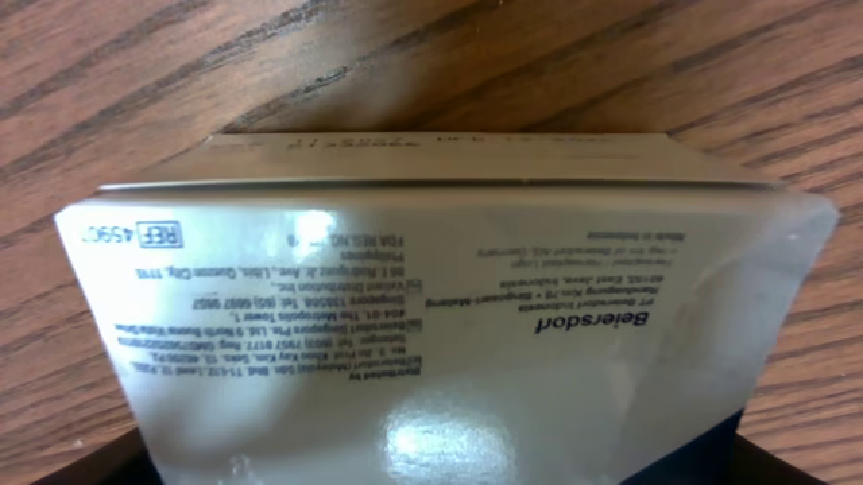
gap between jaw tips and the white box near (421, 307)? approx 5.4 cm
